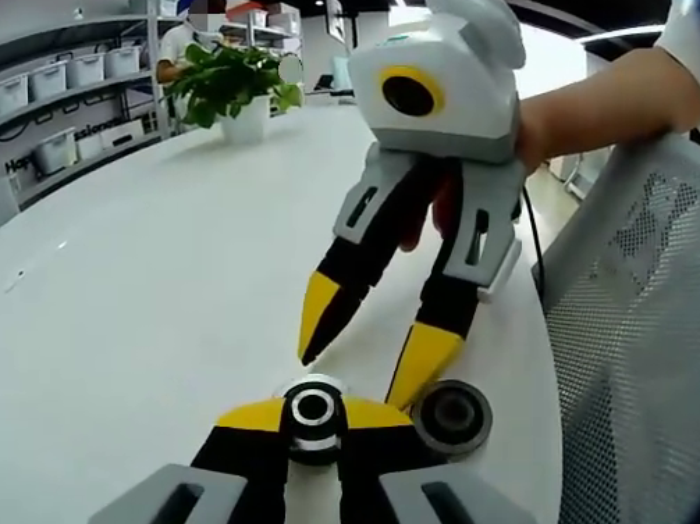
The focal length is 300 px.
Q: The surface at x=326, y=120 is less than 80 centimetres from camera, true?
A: no
